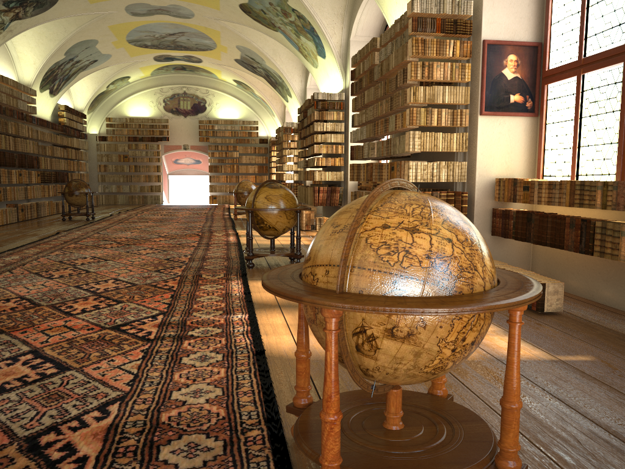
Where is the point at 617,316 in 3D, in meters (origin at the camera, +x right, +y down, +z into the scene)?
(3.28, 0.76, 5.80)

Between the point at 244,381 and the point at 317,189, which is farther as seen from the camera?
the point at 317,189

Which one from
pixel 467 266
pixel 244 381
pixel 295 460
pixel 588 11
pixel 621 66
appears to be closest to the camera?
pixel 467 266

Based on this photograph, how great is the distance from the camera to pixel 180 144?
31.6 m

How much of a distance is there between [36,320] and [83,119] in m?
27.2

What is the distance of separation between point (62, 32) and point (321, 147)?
11653mm

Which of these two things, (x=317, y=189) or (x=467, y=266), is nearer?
(x=467, y=266)

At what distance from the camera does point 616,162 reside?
600 centimetres

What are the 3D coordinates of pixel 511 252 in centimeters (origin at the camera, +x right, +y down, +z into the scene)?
(286, 10, 777)

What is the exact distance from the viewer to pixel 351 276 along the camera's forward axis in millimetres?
2196

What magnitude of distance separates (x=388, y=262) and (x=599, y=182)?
4.24m

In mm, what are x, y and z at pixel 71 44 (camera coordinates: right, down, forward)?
(-9284, -7725, 20866)

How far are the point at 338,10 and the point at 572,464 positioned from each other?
13.8m

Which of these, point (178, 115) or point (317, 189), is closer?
point (317, 189)

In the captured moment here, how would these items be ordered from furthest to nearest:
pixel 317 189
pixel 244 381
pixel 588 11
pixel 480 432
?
pixel 317 189 → pixel 588 11 → pixel 244 381 → pixel 480 432

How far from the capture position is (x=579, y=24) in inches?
263

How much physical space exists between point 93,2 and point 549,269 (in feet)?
55.8

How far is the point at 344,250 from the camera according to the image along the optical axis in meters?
2.18

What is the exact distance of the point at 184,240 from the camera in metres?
12.5

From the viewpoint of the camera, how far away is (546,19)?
23.8 feet

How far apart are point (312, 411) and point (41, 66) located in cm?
2205

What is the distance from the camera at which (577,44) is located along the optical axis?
6730mm

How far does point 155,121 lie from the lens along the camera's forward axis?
30.4m
